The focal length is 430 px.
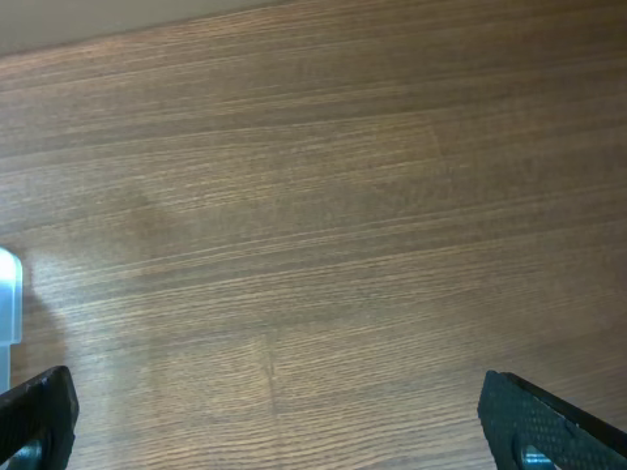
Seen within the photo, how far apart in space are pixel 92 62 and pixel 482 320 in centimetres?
39.3

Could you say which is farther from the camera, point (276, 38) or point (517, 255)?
point (276, 38)

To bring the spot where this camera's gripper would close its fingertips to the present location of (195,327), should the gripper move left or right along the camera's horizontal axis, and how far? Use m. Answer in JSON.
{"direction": "left", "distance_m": 0.082}

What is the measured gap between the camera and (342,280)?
32.5cm

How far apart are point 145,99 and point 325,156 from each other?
6.45 inches

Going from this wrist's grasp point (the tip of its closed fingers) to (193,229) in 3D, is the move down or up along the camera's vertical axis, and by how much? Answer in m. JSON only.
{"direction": "up", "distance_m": 0.039}

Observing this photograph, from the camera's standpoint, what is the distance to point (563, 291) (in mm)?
333

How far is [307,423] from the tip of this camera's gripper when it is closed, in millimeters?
223

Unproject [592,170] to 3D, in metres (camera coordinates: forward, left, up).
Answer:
(0.363, -0.231, 0.054)

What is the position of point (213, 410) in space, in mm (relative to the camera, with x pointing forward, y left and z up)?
(294, 70, -124)

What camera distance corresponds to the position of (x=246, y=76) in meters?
0.370

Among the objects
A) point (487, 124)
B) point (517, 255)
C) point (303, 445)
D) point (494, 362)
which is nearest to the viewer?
point (303, 445)

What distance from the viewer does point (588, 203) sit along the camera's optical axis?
0.355 metres

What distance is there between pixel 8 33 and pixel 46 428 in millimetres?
406

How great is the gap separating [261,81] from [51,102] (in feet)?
0.602

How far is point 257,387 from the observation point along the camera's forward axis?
300 mm

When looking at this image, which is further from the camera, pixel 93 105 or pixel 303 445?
pixel 93 105

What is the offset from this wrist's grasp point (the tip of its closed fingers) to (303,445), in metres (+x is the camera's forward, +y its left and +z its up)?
(0.197, 0.001, -0.111)

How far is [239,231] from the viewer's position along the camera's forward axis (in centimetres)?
33.1

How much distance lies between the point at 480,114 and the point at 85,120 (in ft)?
1.111

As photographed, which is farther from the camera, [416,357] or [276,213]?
[276,213]

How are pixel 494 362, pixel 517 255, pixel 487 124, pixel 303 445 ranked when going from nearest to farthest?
pixel 303 445
pixel 494 362
pixel 517 255
pixel 487 124

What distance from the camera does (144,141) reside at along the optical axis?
347mm

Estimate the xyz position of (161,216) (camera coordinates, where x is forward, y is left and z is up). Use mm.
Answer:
(330, 121, 15)

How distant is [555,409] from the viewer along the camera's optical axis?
0.245 ft

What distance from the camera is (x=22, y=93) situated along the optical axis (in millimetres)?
353

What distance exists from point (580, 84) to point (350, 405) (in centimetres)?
34.1
